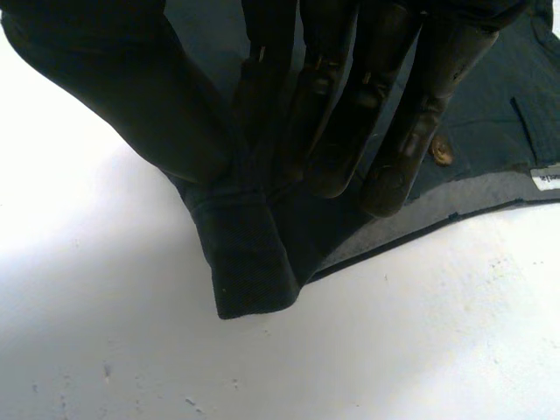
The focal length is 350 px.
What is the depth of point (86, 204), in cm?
15.0
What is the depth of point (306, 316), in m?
0.155
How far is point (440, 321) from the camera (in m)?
0.176
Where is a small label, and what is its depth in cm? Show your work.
Location: (545, 178)
Endpoints: (545, 168), (549, 190)
Size in pixels = sqrt((549 - 545)**2 + (190 - 168)**2) = 22 px
True size ~ 1.6 cm
Distance = focal length * true size / size in pixels = 350 * 1.6 / 22 = 25.5 cm
